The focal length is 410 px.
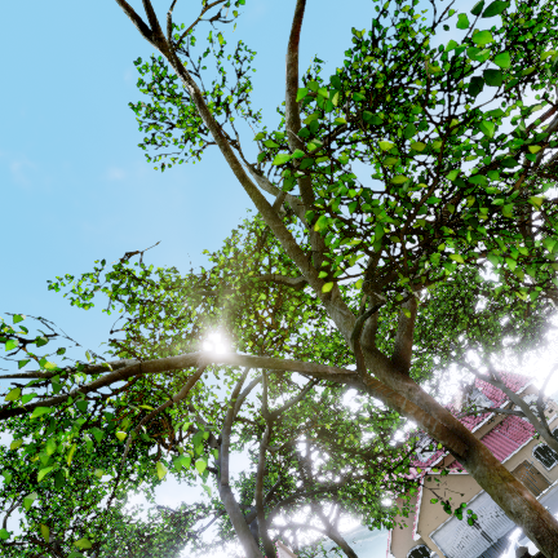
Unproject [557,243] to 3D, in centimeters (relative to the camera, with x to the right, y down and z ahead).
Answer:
(250, -31, 394)

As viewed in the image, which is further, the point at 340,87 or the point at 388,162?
the point at 388,162

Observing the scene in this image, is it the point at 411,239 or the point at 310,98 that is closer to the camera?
the point at 310,98

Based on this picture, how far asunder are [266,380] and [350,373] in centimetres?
397

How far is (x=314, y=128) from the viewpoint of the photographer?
9.50ft

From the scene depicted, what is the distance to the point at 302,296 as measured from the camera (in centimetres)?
966

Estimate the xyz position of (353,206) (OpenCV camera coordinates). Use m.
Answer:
(0.62, -0.61, 3.62)

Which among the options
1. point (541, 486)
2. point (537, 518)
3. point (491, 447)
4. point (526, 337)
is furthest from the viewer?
point (491, 447)

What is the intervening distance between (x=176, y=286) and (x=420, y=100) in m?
5.57

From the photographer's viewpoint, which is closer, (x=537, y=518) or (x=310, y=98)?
(x=310, y=98)

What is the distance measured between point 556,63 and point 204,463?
385cm

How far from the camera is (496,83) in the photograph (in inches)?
106

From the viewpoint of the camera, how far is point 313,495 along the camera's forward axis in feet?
41.5

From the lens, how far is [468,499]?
2807 cm

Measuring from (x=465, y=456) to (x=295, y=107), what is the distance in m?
6.77

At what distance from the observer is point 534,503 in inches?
217

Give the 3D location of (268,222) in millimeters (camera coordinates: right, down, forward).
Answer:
(-241, -1066, 8075)

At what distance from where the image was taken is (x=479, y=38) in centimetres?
276

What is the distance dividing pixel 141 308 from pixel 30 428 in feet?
40.3

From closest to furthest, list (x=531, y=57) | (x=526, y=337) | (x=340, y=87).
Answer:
(x=340, y=87) → (x=531, y=57) → (x=526, y=337)

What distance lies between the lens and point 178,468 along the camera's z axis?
330cm

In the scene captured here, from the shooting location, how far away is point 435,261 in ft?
13.5

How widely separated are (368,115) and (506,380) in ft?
134
